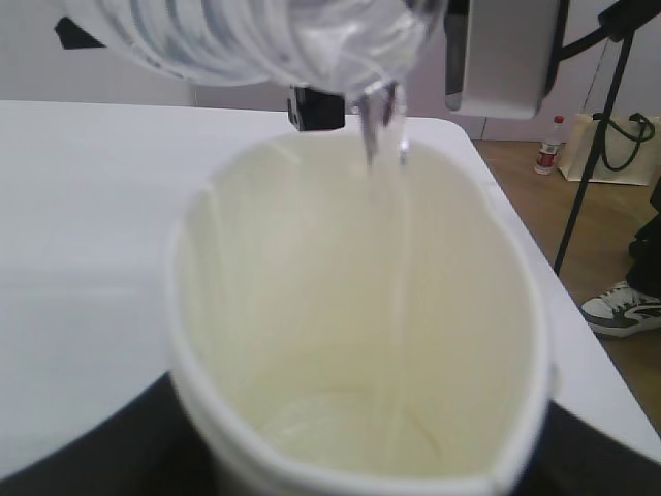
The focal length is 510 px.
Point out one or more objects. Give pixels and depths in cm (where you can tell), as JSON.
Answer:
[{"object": "sneaker", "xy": [626, 310], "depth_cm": 114.1}, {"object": "white desk", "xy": [84, 227], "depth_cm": 32.3}, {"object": "white paper cup", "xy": [360, 342]}, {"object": "dark stand pole", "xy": [594, 134]}, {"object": "wooden floor", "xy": [590, 206]}]

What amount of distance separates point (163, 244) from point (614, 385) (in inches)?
10.08

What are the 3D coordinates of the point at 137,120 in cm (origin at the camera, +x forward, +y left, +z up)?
(46.7, 17.6, 10.1)

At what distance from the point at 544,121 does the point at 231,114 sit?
177.4cm

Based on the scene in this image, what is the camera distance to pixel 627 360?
1.107 meters

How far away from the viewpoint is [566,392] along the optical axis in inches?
9.49

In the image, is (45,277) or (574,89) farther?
(574,89)

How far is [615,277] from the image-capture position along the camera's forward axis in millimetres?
1355

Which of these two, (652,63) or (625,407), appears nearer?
(625,407)

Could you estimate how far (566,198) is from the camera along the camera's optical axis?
67.03 inches

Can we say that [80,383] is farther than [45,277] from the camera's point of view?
No

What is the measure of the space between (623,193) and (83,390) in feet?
6.225

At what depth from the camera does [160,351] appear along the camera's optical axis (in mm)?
244

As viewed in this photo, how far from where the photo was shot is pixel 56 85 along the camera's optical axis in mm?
858

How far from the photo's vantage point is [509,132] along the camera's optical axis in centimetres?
201.9

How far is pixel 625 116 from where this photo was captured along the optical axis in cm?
190.0

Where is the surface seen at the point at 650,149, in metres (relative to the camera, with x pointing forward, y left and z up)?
(1.757, -1.095, 0.279)

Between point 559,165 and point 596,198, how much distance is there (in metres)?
0.218
